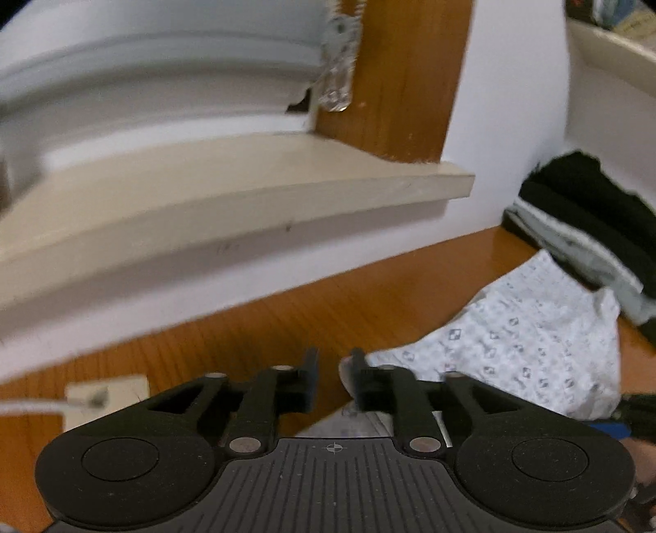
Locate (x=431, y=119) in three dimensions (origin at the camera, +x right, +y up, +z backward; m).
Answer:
(0.084, 0.141, -0.239)

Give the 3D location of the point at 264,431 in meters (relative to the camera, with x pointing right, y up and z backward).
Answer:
(-0.017, -0.036, -0.064)

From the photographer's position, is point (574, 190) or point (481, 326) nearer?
point (481, 326)

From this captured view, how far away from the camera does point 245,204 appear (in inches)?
6.02

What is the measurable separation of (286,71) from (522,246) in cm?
44.7

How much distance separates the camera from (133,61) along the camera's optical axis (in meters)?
0.134

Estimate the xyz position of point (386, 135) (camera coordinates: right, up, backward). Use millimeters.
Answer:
(42, 119, -237)

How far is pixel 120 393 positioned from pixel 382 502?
18.8cm

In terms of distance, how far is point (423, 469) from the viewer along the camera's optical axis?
5.0 cm

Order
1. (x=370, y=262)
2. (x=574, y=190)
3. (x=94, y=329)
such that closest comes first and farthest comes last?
(x=94, y=329), (x=370, y=262), (x=574, y=190)

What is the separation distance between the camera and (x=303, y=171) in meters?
0.186

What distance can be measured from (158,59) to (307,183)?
5.84 inches

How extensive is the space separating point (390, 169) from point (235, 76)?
0.153 meters

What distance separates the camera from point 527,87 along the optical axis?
344 millimetres

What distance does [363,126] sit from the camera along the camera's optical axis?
9.79 inches

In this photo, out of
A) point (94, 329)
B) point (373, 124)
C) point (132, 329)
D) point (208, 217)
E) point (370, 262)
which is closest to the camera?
point (208, 217)

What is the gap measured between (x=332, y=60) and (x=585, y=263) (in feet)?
1.585

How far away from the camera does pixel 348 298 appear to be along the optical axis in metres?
0.271

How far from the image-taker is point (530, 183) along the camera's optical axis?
1.572ft

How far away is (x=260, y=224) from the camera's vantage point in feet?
0.542

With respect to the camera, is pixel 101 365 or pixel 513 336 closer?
pixel 101 365

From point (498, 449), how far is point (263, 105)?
0.988 feet

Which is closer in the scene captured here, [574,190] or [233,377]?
[233,377]
